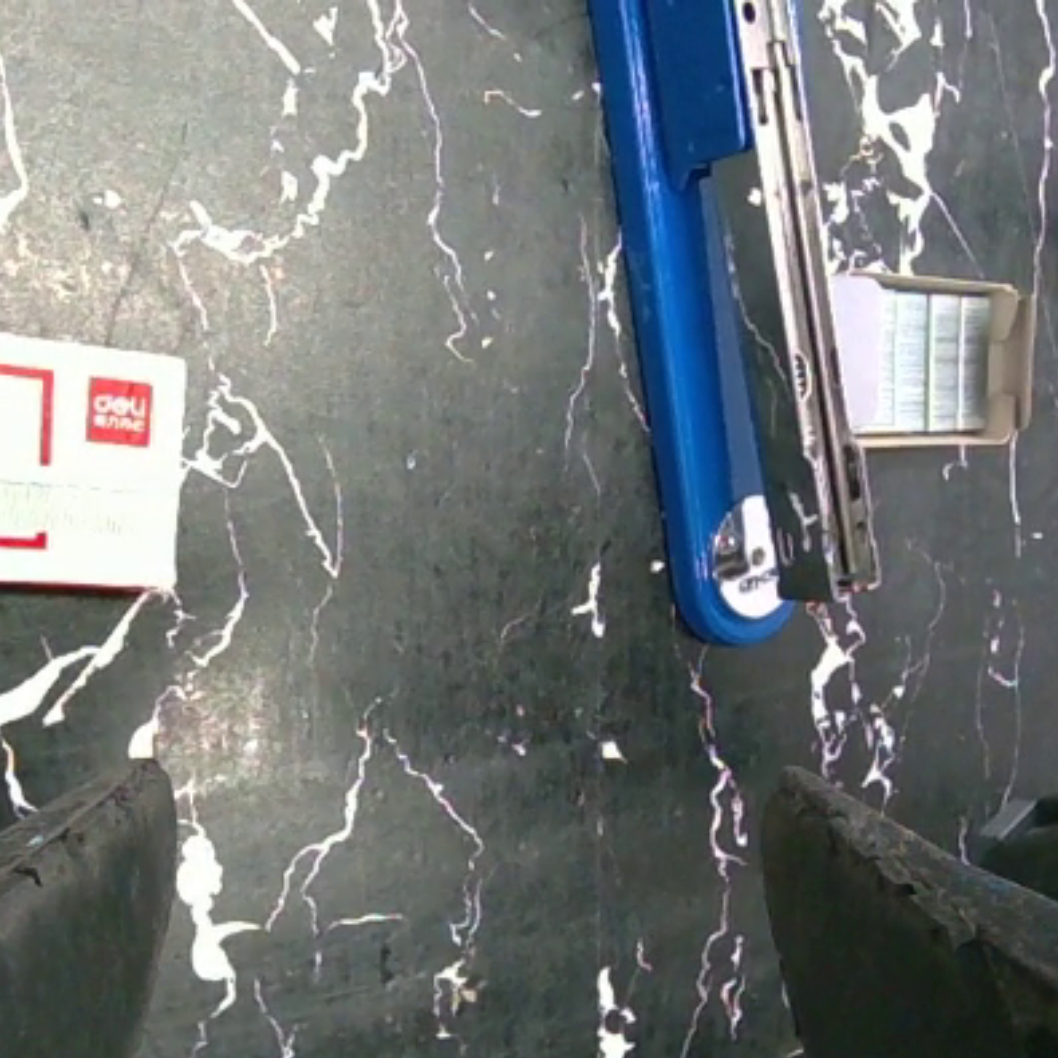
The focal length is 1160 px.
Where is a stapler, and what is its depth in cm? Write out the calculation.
Location: (767, 523)
Endpoints: (636, 327), (829, 299)
Apparent size = sqrt((829 - 636)^2 + (327 - 299)^2) = 195 px
Actual size ≈ 4.0 cm
Depth = focal length * actual size / apparent size = 1160 * 4.0 / 195 = 23.8 cm
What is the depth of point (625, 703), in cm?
26.4
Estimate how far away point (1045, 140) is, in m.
0.322
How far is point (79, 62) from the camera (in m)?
0.182
